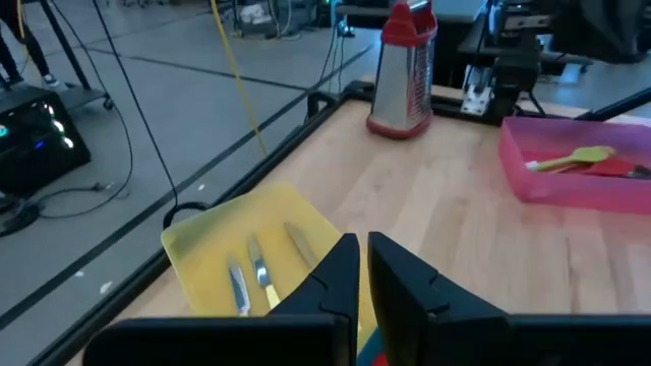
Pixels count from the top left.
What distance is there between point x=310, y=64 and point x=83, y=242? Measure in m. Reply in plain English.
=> About 2.87 meters.
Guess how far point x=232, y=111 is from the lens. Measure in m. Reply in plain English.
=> The camera is 2.82 meters from point x=232, y=111.
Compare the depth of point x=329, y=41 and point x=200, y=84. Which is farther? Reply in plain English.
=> Point x=329, y=41, by depth.
